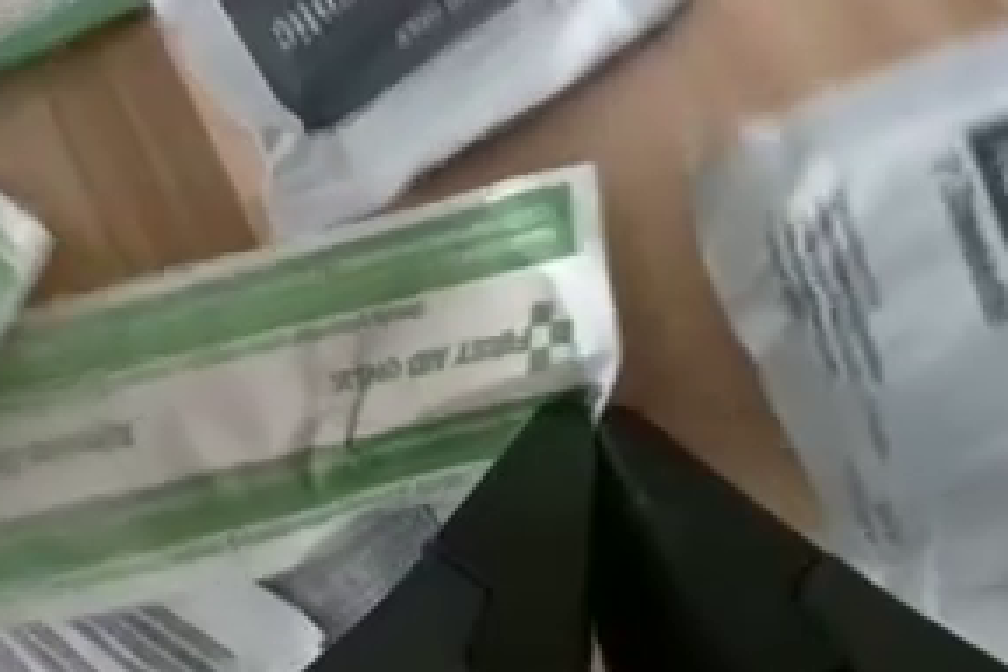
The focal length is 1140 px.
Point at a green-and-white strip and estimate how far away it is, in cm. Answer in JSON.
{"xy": [239, 400], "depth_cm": 12.4}
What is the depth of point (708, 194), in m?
0.111
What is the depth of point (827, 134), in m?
0.107
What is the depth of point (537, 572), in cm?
7.2
